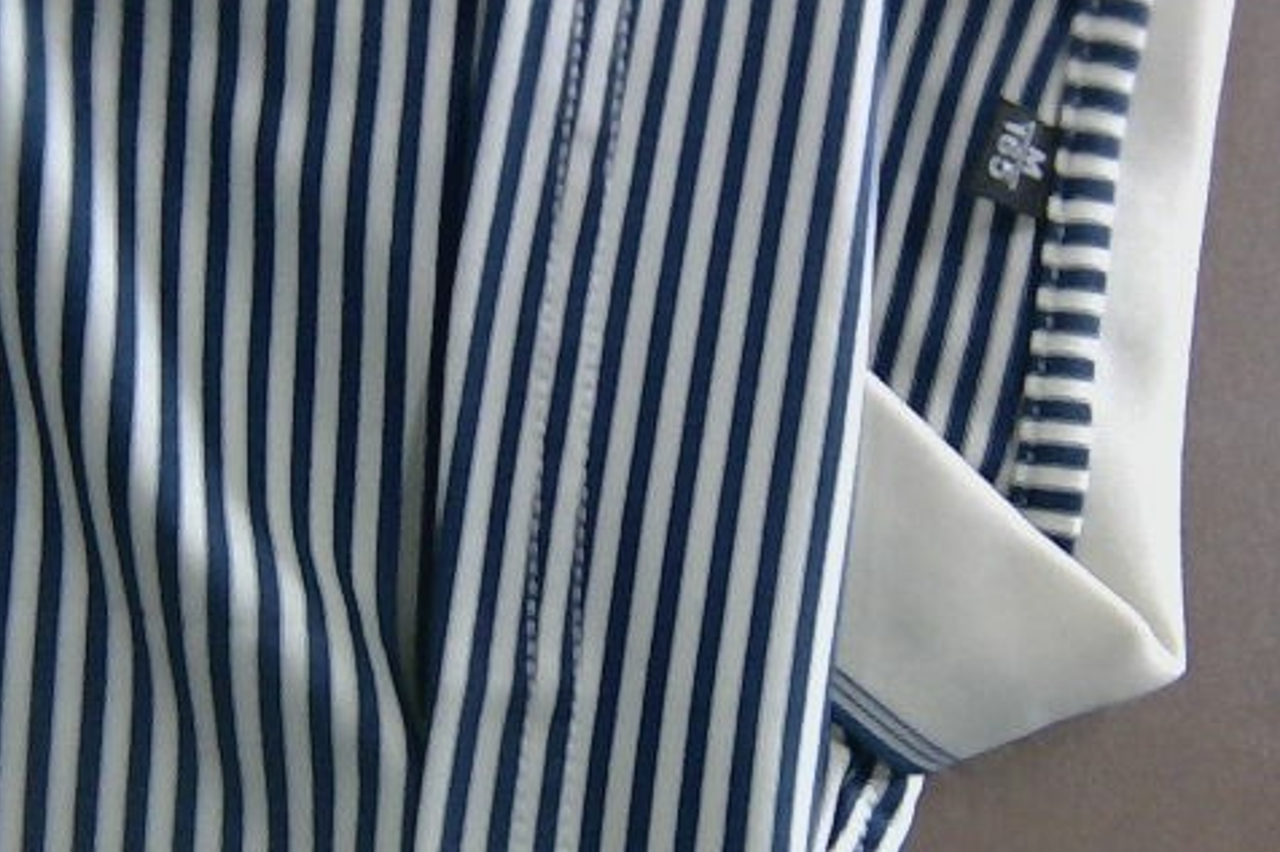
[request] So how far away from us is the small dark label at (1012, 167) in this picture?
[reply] 18.2 centimetres
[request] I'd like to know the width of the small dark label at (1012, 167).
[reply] 1.1 centimetres
